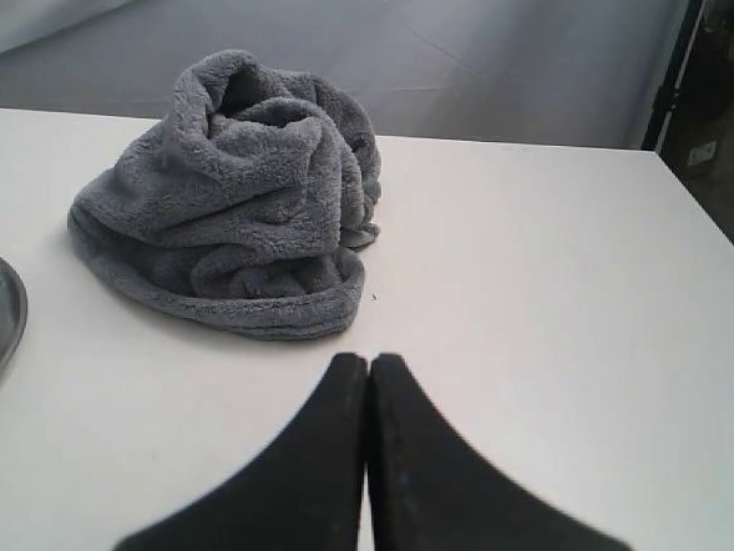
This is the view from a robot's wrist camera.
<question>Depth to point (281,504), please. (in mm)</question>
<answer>65 mm</answer>
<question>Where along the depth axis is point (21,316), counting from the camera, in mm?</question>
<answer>375 mm</answer>
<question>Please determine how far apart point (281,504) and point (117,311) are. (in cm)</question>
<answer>37.2 cm</answer>
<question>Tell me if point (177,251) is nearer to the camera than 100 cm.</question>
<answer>yes</answer>
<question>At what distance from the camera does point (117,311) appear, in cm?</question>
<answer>40.4 cm</answer>
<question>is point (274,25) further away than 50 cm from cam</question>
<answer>yes</answer>
